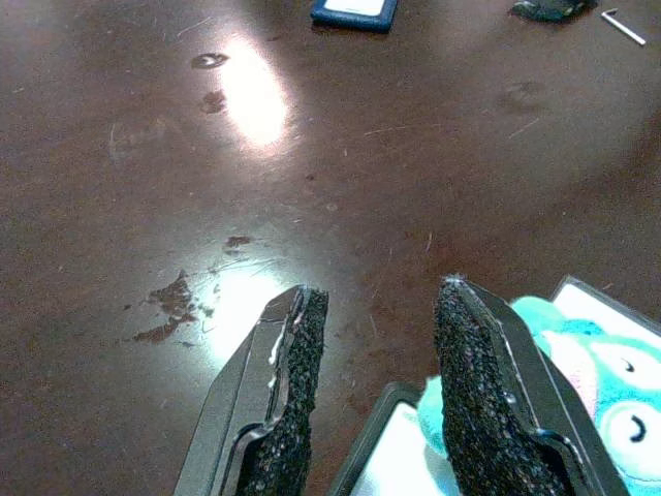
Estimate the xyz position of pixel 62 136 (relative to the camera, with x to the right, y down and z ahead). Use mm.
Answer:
(-182, -73, 278)

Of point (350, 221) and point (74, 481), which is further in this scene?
point (350, 221)

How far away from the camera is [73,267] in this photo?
0.217 m

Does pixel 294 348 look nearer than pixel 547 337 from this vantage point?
Yes

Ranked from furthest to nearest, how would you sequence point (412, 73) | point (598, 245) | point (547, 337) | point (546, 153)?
1. point (412, 73)
2. point (546, 153)
3. point (598, 245)
4. point (547, 337)

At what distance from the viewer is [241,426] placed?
65mm

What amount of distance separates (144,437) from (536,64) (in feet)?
1.159

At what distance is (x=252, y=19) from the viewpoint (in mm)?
365

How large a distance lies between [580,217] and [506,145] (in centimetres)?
6.6

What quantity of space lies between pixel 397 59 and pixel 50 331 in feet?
0.957

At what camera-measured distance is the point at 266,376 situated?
7.3 centimetres

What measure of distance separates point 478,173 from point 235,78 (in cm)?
19.2

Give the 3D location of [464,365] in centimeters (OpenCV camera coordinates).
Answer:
(2.6, 2.4, 8.4)

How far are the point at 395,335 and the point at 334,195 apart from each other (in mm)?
91

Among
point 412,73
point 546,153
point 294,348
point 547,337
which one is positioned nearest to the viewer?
point 294,348

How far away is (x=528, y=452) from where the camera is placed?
63mm

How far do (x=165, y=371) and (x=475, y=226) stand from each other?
0.566ft

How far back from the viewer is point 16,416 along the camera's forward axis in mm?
171

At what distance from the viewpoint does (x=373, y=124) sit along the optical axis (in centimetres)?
28.2

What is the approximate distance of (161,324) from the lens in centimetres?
19.9

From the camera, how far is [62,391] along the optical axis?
0.586 feet

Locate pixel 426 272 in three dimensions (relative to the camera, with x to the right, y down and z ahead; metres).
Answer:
(0.047, 0.013, 0.215)

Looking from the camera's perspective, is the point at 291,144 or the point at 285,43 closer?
the point at 291,144
